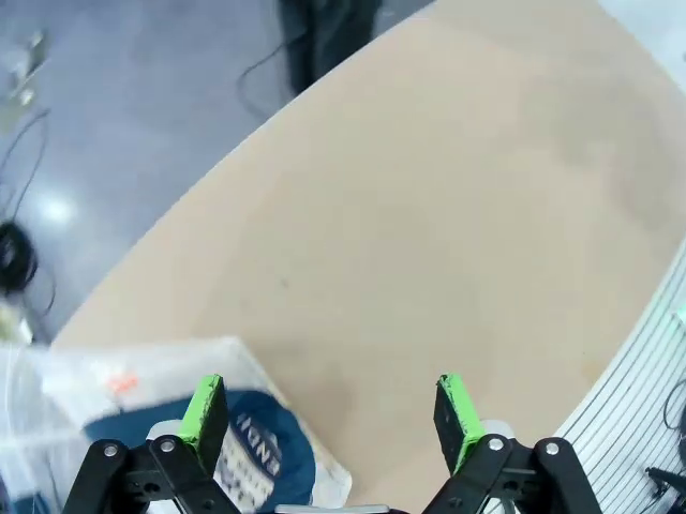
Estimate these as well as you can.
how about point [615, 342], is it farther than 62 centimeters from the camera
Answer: no
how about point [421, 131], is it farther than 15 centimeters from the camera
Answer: yes
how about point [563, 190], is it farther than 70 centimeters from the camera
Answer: no
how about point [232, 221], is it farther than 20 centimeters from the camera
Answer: yes
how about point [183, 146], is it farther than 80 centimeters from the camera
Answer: yes
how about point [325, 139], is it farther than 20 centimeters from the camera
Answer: yes
